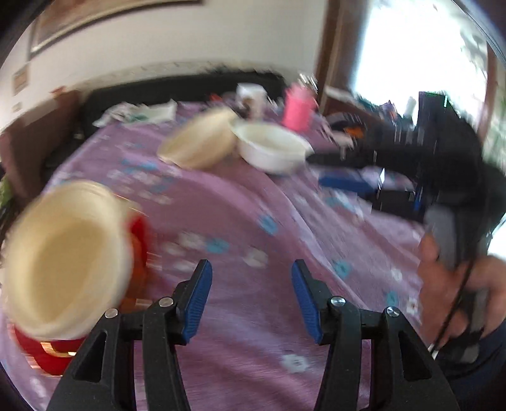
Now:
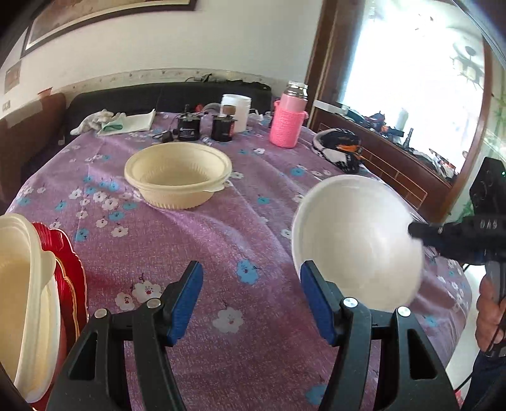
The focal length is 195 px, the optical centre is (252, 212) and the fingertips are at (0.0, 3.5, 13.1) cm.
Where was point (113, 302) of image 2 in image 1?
[162, 249]
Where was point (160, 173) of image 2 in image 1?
[197, 149]
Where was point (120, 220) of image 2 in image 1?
[164, 192]
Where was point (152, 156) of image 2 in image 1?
[185, 141]
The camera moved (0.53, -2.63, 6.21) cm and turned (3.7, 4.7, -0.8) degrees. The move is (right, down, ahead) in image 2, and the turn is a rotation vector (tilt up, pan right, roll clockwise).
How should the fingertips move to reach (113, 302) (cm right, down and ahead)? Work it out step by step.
Same point in image 1: (162, 249)
Lens distortion: too large to triangulate
Depth by eye ≈ 12.4 cm
Right of the camera ≈ -12.1 cm
Down from the camera ≈ 7.8 cm
Offset = (right, down, depth) − fingertips = (-12.1, 7.8, 12.4) − (0.0, 3.5, 13.1) = (-12.1, 4.3, -0.7) cm
Between the fingers? no
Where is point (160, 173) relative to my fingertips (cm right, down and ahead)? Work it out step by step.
Same point in image 1: (197, 149)
Lens distortion: too large to triangulate
Depth by eye ≈ 27.7 cm
Right of the camera ≈ -14.3 cm
Down from the camera ≈ -6.2 cm
Offset = (right, down, depth) − fingertips = (-14.3, -6.2, 27.7) − (0.0, 3.5, 13.1) = (-14.3, -9.7, 14.6) cm
Between the fingers? no
